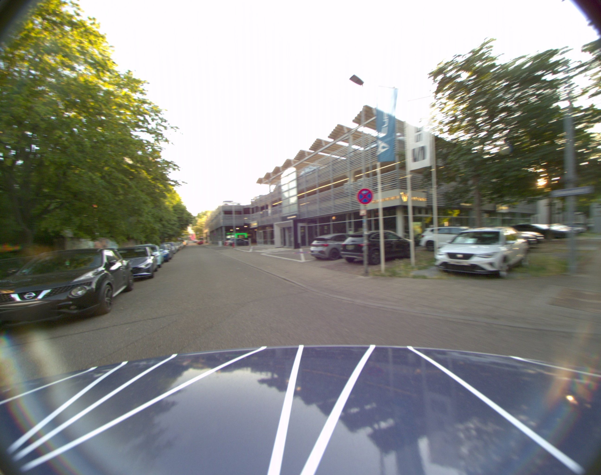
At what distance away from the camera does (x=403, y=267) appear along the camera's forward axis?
9.17 metres

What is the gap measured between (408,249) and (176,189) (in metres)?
13.9

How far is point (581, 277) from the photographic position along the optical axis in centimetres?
657

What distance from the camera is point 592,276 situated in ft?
22.0

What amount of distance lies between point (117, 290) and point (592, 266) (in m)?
16.5

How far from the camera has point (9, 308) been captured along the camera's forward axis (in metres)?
3.73

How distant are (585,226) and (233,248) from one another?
5787 centimetres

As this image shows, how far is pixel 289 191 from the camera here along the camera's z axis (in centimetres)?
2476

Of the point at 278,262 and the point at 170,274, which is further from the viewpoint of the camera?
the point at 278,262

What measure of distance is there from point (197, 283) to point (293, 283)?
13.0ft

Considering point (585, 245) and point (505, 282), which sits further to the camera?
point (585, 245)

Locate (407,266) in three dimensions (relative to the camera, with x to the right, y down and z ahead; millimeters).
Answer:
(4722, 1190, 9425)

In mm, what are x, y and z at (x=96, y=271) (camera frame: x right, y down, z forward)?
(-5780, 895, 5940)

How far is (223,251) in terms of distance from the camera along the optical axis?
29.6 meters

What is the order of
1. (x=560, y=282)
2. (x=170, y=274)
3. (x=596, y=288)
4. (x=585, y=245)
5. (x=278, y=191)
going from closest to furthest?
(x=596, y=288), (x=560, y=282), (x=170, y=274), (x=585, y=245), (x=278, y=191)

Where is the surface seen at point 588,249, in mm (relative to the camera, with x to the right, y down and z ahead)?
(16786, 590, 12335)

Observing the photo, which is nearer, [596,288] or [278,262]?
[596,288]

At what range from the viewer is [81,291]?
4.31 metres

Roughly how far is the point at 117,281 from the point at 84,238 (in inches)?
480

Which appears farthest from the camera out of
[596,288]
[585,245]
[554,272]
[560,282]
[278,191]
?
[278,191]

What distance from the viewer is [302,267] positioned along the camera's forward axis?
1132 centimetres

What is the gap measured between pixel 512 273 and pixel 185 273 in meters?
13.9

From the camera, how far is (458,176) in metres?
12.5
